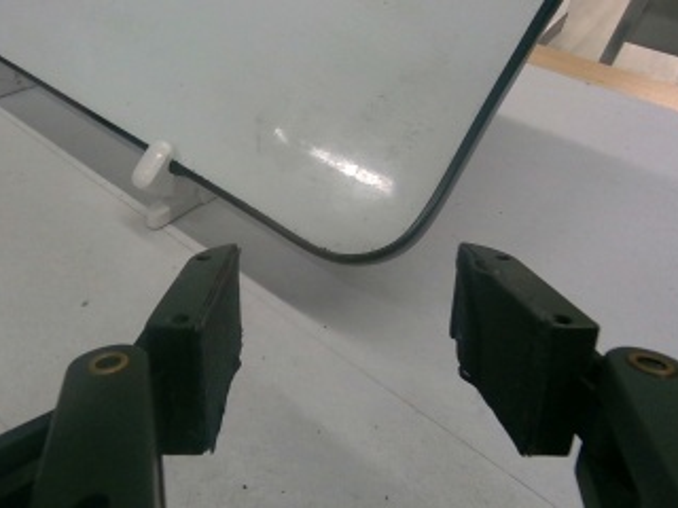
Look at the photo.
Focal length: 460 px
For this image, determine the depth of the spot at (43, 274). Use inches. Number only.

7.3

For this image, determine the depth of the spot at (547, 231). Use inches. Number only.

9.1

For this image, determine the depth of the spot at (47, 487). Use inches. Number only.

1.8

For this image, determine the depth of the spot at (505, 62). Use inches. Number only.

6.1

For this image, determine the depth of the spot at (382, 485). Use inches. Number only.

5.6

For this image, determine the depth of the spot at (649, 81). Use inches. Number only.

15.6

